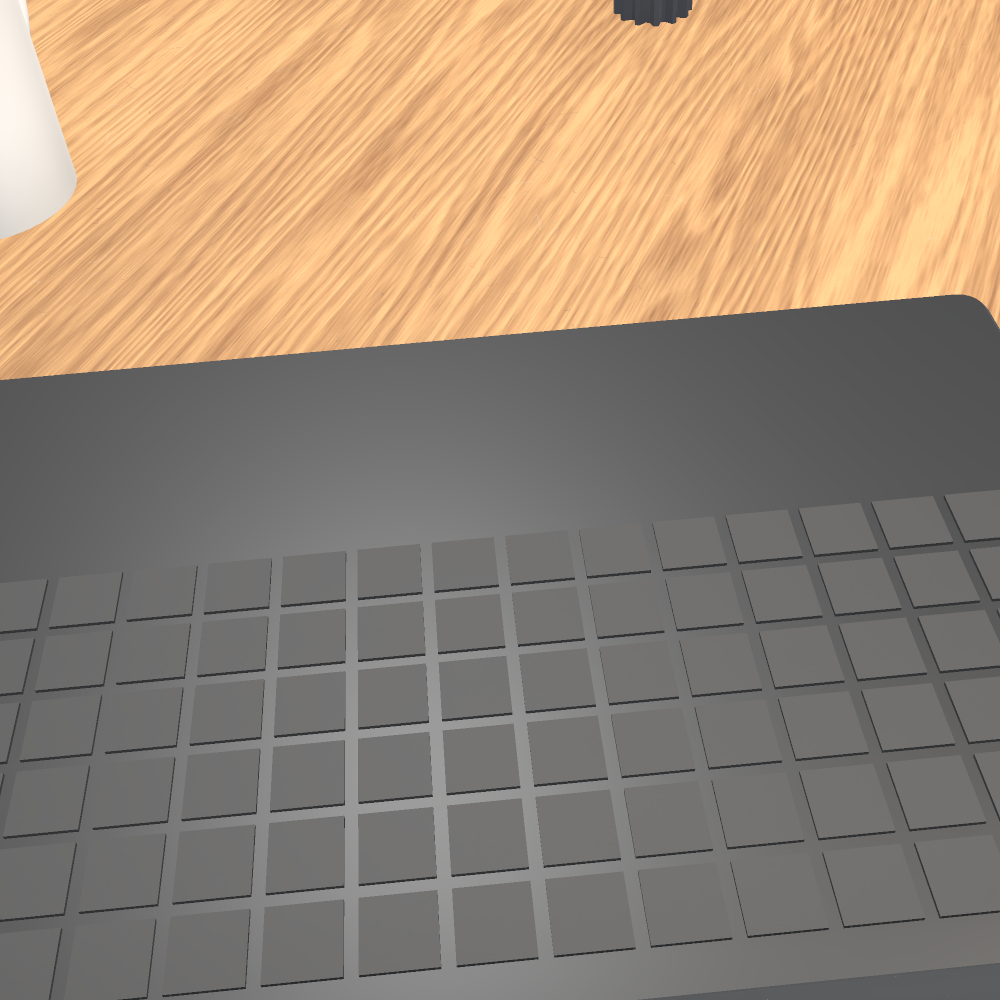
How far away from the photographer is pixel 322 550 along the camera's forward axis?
0.32m

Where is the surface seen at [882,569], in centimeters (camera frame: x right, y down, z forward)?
(9.4, 1.7, 30.4)

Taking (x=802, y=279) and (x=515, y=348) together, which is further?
(x=802, y=279)

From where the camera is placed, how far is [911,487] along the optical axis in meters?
0.32

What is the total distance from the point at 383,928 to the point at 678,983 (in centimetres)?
5.8

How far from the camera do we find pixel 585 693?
283 mm

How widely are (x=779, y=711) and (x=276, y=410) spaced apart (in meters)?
0.17

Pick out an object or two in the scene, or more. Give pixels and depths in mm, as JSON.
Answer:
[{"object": "laptop", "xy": [510, 667], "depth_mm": 290}]

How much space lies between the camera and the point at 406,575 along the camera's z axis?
31.0 cm

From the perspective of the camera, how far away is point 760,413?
347mm

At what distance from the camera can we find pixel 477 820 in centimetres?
26.2

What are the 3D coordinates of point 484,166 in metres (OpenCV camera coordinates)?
(-0.006, -0.126, 0.467)

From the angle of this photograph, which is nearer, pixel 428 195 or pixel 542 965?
pixel 542 965

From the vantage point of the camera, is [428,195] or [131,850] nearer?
[131,850]

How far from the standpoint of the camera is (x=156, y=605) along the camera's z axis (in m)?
0.31

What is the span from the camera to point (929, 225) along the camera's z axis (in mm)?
426

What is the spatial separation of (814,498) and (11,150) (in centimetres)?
30.1

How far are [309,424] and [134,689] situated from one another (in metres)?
0.10
